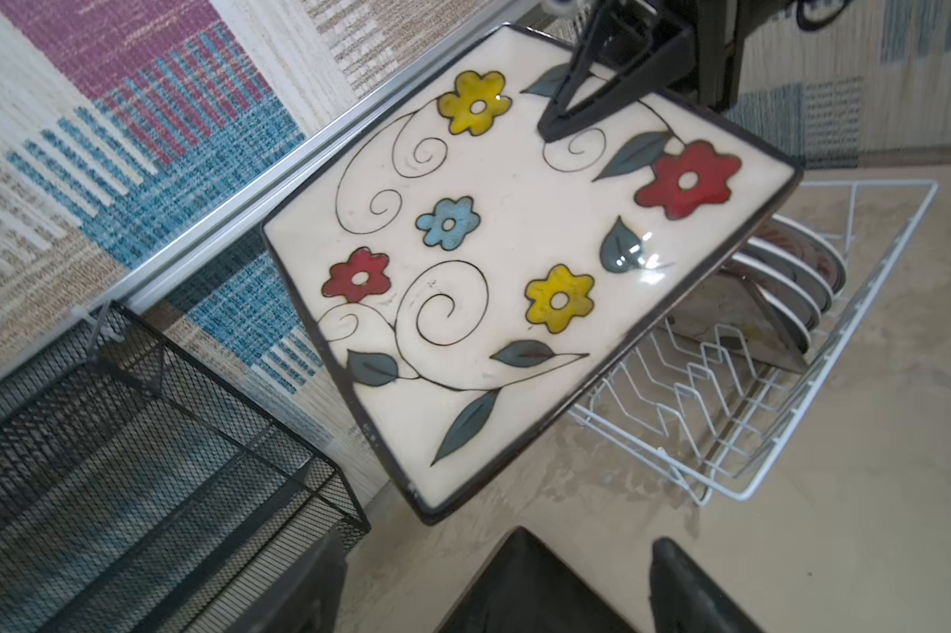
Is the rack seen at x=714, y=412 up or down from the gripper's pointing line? down
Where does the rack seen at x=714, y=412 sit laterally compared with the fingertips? right 23.2 centimeters
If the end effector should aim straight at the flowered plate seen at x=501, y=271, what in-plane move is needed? right 0.1 centimeters, up 3.0 centimeters
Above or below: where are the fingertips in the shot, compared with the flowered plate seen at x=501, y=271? below
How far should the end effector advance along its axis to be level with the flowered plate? 12.0 centimeters
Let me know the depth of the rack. 41.8 centimeters
